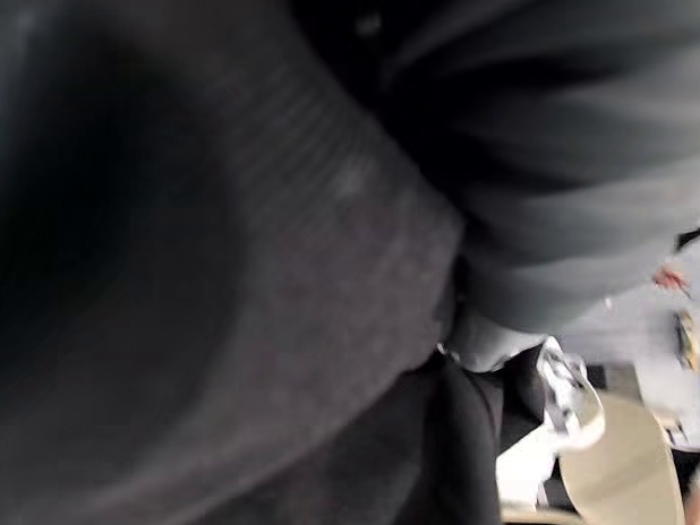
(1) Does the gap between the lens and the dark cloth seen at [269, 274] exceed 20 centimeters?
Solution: no
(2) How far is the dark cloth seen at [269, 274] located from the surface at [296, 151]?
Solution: 3.5 centimeters
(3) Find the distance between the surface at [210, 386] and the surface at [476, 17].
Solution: 10.2 centimeters
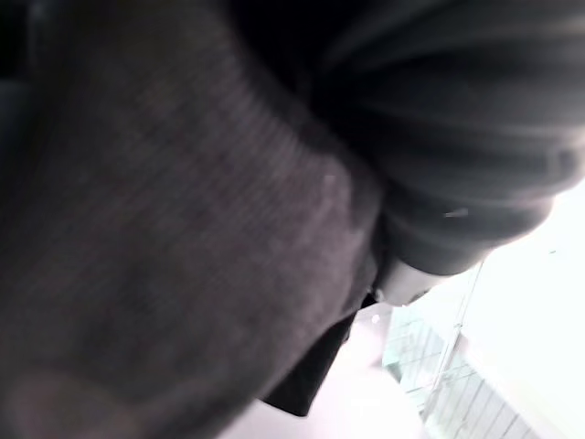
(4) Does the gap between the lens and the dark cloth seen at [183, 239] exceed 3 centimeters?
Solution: yes
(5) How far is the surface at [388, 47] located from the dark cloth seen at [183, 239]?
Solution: 5.4 centimeters
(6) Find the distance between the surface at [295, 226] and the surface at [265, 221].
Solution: 0.8 centimeters
